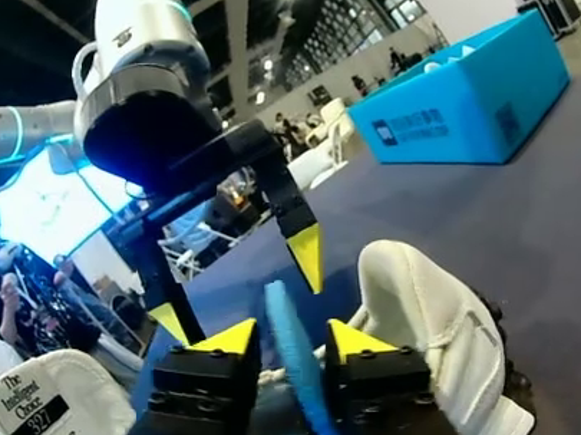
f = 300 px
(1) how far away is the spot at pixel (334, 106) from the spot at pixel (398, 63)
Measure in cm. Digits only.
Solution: 476
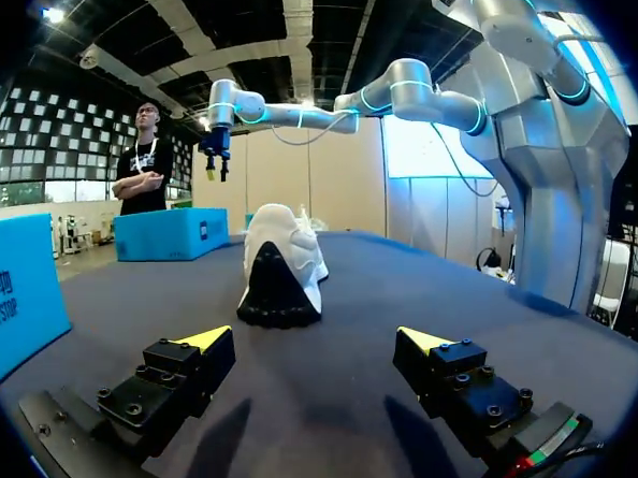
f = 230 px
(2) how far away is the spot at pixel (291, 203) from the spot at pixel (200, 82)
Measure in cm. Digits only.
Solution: 446
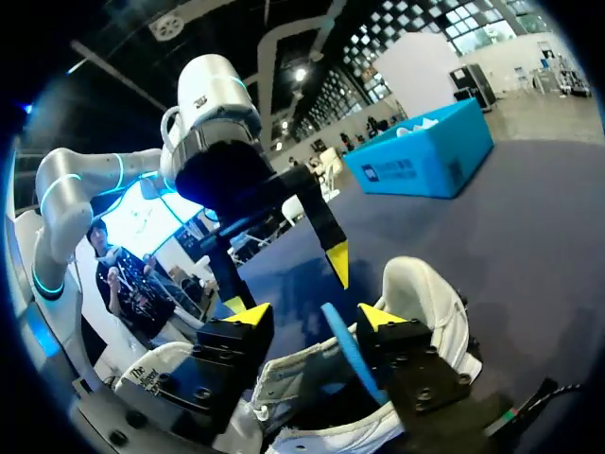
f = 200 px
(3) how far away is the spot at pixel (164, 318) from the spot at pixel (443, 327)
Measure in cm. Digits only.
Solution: 154
